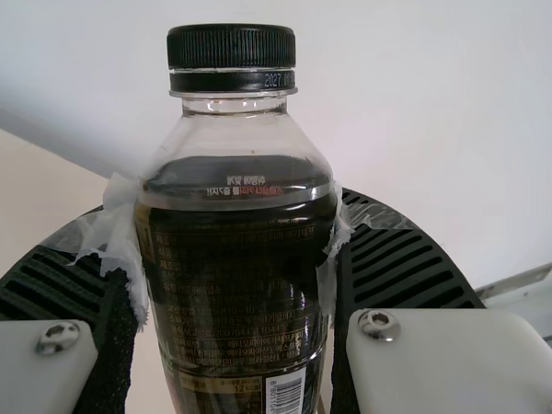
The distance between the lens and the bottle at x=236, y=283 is 0.09 m.
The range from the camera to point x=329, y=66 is 0.49 m.
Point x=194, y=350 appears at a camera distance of 0.10 m.
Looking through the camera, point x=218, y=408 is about 0.11 m away.
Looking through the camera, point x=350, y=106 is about 0.54 m away.
